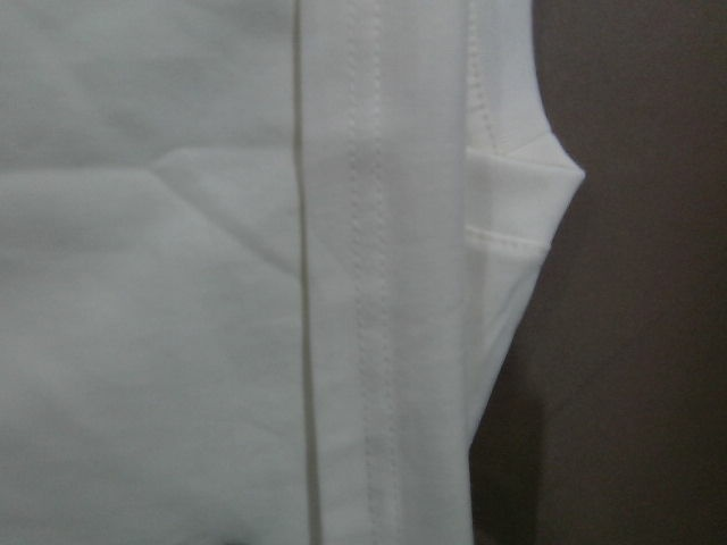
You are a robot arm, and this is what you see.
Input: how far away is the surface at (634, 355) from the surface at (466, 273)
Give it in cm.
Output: Roughly 5.9cm in a straight line.
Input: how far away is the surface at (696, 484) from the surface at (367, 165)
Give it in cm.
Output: Roughly 14.1cm in a straight line.
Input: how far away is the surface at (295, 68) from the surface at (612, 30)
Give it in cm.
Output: Roughly 9.1cm in a straight line.
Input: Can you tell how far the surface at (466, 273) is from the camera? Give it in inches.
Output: Its depth is about 5.7in.
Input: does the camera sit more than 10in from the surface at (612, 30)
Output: No.
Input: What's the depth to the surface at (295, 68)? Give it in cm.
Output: The depth is 13.5cm.
